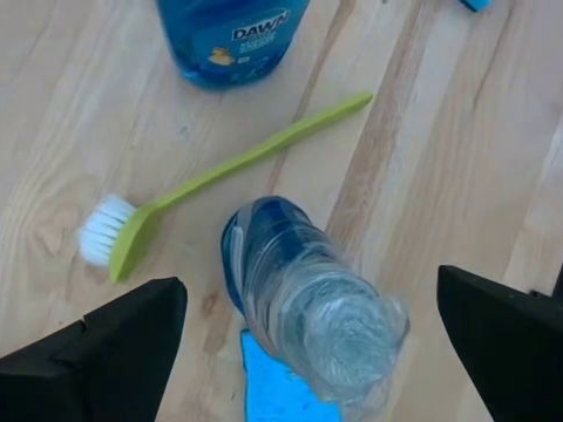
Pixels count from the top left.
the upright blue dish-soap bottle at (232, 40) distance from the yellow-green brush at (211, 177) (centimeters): 7.9
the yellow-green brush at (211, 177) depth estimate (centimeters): 22.6
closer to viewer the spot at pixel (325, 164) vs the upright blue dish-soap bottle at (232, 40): upright blue dish-soap bottle at (232, 40)
